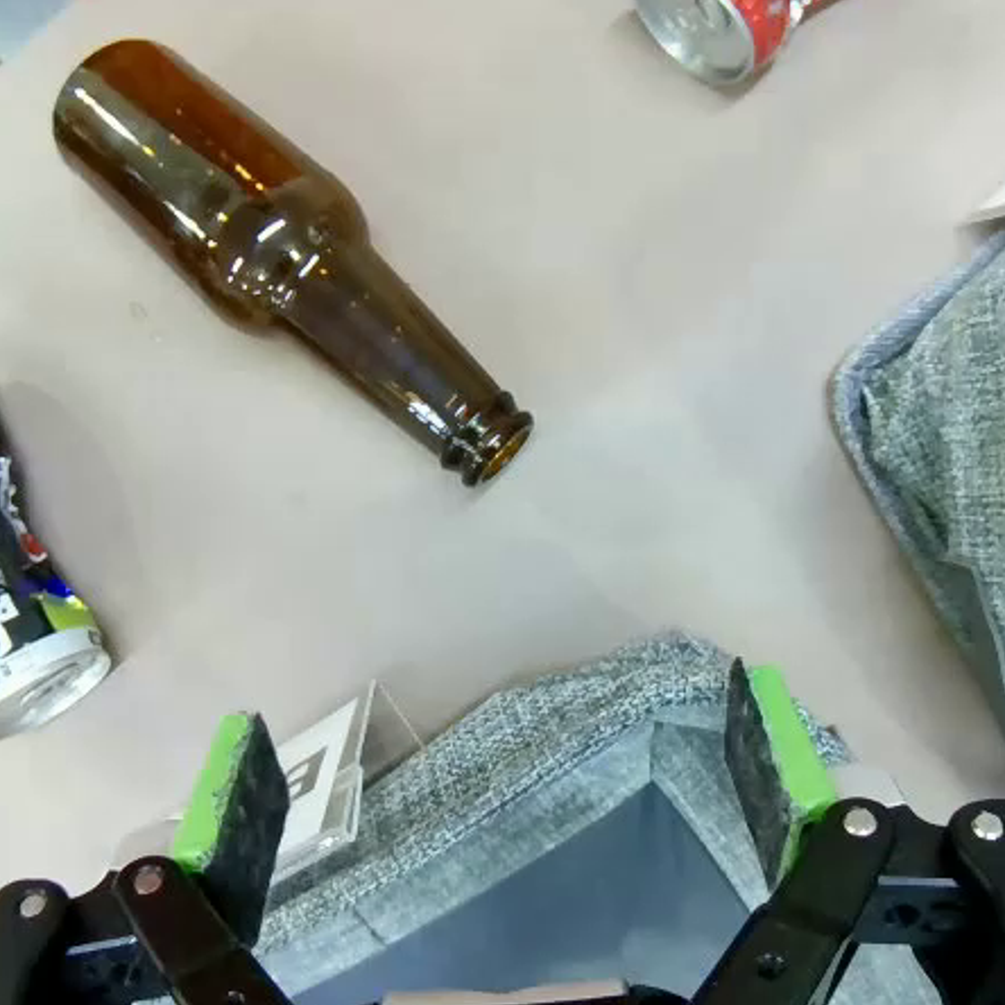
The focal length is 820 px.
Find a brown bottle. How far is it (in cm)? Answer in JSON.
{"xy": [286, 256], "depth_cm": 21.6}
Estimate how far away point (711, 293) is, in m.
0.243
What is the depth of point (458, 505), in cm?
24.9
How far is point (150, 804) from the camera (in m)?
0.255
